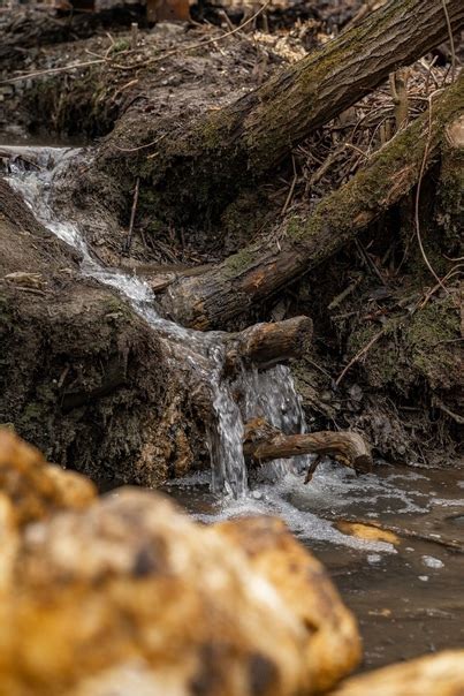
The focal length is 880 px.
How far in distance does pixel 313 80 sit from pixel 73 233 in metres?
2.19

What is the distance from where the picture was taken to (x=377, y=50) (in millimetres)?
6480

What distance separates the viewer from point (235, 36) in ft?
31.6

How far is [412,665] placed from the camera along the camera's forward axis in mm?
2377

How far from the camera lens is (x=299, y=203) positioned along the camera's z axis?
7.05 meters

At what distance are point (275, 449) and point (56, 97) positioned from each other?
232 inches

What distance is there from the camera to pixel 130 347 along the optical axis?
17.1 feet

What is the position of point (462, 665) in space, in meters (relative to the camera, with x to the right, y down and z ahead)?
(0.59, 0.82, 2.26)

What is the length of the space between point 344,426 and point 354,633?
370 cm

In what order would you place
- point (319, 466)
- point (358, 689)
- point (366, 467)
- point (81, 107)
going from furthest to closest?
point (81, 107), point (319, 466), point (366, 467), point (358, 689)

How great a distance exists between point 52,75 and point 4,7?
2240 mm

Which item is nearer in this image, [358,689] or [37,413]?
[358,689]

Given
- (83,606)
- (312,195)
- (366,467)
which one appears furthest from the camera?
(312,195)

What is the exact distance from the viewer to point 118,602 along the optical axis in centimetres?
173

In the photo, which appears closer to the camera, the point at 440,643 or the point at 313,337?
the point at 440,643

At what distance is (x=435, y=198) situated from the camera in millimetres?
6480

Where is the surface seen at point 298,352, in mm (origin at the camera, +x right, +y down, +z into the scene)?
(416, 25, 5473)

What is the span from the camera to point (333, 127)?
24.4 feet

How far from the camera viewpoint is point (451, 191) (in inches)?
248

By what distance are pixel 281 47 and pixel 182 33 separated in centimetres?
114

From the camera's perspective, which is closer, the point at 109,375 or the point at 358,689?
the point at 358,689

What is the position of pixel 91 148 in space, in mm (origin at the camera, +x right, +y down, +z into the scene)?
(-1248, -1775, 7812)

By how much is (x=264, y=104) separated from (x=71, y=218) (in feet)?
5.83
